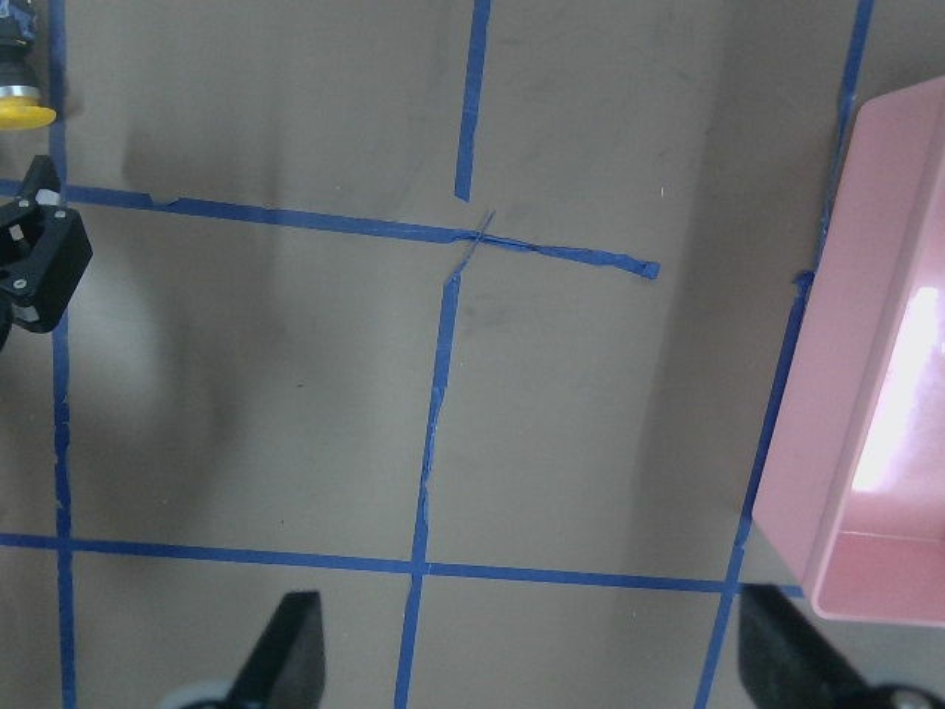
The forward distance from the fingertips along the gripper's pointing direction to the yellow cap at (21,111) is 22.6 centimetres.
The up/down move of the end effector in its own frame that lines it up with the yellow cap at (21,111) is 16.8 centimetres up.
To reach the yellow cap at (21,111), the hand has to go left.
